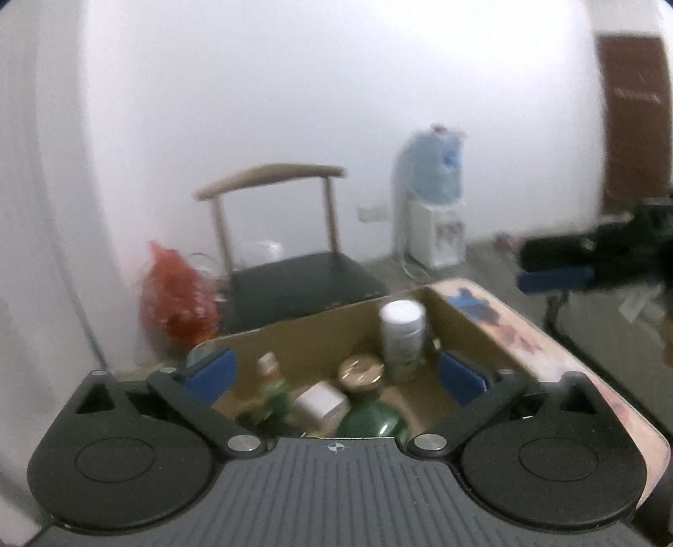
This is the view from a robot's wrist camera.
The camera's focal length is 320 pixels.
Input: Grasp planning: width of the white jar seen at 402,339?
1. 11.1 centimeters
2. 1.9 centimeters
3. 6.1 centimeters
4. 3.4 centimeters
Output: 3.
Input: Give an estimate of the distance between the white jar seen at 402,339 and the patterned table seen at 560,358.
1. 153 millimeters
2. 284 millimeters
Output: 2.
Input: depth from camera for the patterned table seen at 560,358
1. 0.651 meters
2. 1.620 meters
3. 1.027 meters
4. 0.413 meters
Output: 4.
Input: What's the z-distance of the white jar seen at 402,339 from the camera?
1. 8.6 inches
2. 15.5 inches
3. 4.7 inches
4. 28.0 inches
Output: 2.
